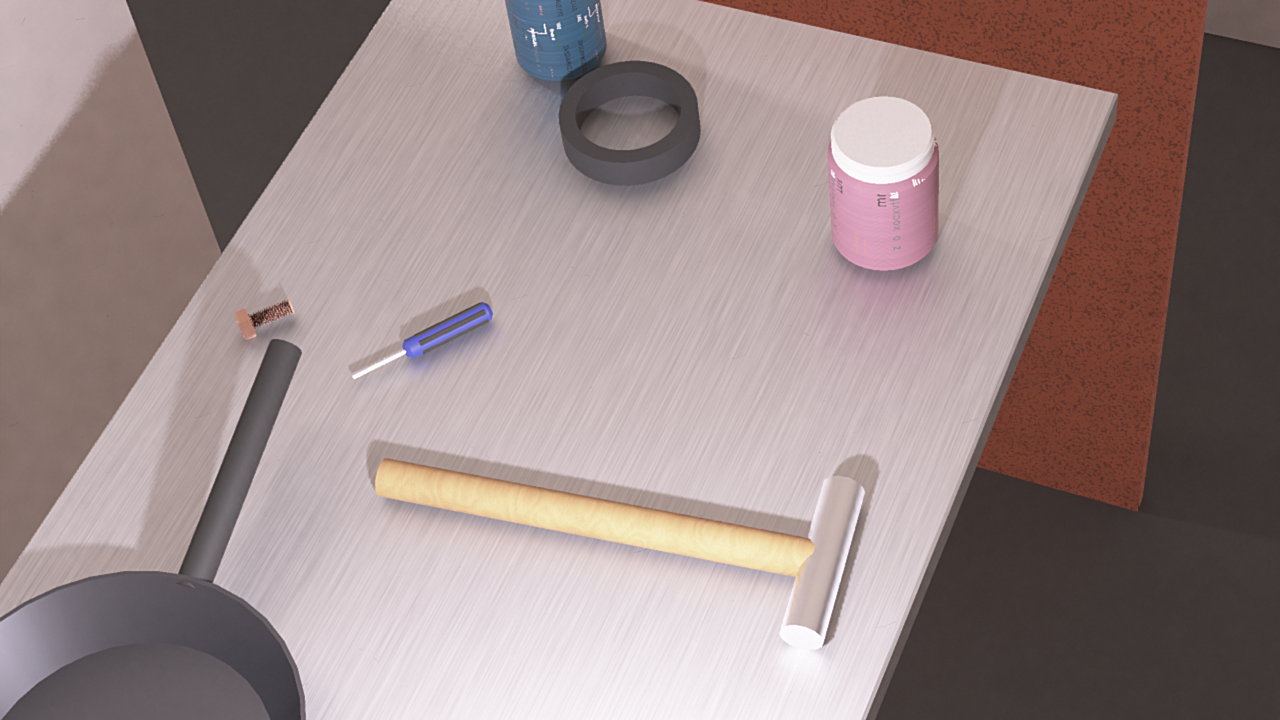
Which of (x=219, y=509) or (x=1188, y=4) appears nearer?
(x=219, y=509)

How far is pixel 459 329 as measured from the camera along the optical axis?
1.537 m

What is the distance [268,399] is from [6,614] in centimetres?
20.6

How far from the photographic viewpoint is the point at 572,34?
164.4 cm

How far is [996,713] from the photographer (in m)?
2.316

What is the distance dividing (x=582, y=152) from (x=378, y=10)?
1.499 metres

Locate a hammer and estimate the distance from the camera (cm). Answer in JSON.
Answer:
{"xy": [661, 531], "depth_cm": 140.7}

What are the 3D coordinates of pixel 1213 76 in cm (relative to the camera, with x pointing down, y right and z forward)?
(-34.9, 70.7, 281.7)

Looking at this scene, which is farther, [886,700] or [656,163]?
[886,700]

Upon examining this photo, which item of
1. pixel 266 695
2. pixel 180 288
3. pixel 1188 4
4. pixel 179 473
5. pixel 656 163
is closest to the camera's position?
pixel 266 695

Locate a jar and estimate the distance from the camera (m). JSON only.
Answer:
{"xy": [884, 183], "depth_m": 1.476}

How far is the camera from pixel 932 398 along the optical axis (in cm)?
147.6

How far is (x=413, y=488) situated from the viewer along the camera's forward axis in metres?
1.448

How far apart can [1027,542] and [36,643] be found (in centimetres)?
129.7

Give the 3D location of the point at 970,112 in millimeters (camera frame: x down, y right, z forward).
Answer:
(-176, 235, 1625)

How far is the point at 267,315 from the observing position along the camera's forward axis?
5.109ft

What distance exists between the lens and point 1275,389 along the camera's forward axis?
8.280 feet

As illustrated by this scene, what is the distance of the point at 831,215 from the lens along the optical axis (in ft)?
5.050

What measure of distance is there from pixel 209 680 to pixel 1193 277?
1554mm
